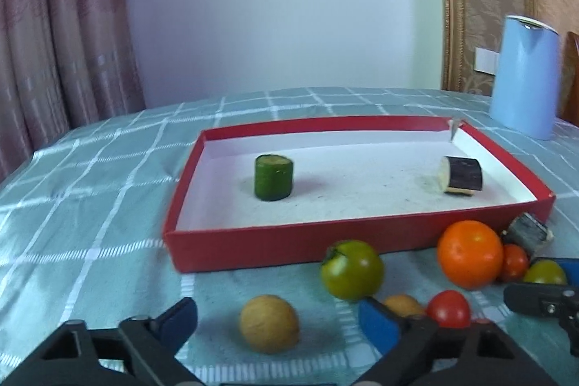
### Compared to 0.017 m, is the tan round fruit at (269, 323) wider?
Yes.

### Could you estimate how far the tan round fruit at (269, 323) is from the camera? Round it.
5 in.

